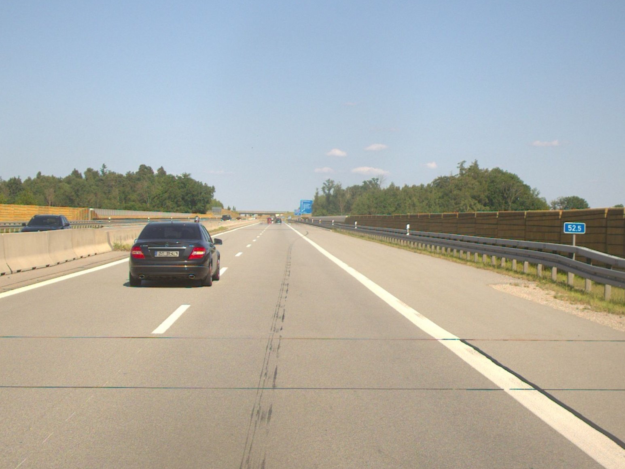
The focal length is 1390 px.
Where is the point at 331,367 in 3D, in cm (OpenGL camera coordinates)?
(19, -132, -1385)

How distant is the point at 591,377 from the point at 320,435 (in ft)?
14.9

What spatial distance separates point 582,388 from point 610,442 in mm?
2903

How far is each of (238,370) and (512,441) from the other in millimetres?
4510

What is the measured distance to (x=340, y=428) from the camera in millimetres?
9848

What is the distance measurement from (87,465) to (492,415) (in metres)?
3.52

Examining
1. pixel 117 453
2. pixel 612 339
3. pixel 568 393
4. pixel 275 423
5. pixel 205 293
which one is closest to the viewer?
pixel 117 453

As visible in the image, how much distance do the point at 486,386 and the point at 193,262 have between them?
592 inches

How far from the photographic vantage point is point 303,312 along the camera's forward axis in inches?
842

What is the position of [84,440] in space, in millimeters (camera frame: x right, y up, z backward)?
(-1520, -1362, -9234)

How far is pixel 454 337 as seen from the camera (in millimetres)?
17222

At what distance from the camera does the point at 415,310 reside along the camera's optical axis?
868 inches

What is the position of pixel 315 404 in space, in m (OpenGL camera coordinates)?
(0.02, -1.35, -11.06)

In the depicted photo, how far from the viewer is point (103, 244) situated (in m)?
51.0

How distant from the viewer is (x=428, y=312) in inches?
853

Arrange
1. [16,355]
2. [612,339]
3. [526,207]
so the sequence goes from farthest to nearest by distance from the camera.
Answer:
1. [526,207]
2. [612,339]
3. [16,355]

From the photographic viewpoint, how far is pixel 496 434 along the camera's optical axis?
969 cm

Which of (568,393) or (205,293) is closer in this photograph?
(568,393)

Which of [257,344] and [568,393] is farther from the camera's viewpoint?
[257,344]

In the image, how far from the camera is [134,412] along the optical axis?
34.5ft

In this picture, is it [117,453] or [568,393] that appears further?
[568,393]

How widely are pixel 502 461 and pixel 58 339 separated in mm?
8861

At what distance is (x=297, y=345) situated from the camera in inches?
626
